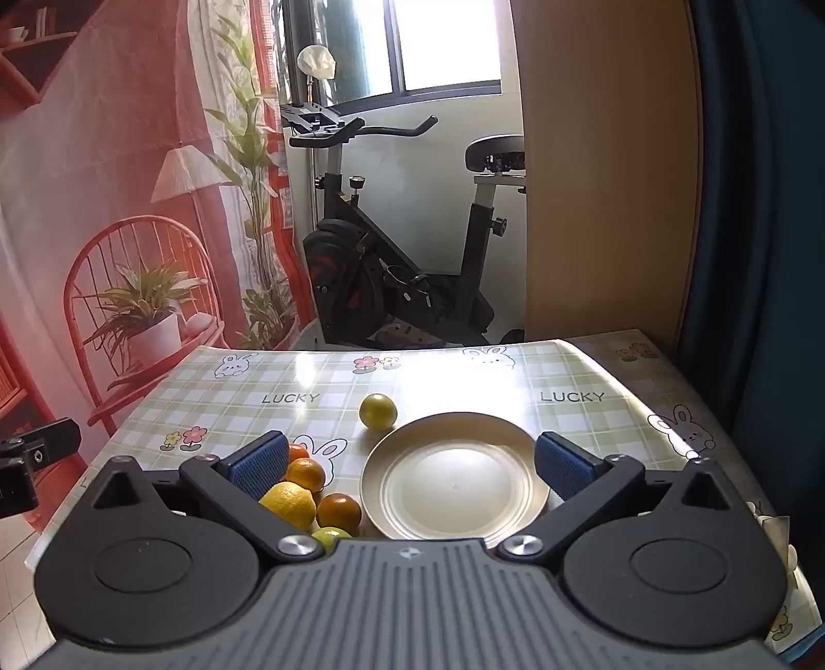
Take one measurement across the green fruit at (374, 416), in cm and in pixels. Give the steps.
Actual size ≈ 4.6 cm
Edges: (364, 424), (393, 402)
Apparent size = sqrt((393 - 364)^2 + (424 - 402)^2) = 36 px
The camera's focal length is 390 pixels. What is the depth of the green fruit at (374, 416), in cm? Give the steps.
Depth = focal length * actual size / apparent size = 390 * 4.6 / 36 = 49.8 cm
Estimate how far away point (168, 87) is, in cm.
64.4
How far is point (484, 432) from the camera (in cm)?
43.4
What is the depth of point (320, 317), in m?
1.524
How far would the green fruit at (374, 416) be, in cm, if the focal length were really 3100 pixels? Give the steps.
Depth = focal length * actual size / apparent size = 3100 * 4.6 / 36 = 396.1 cm
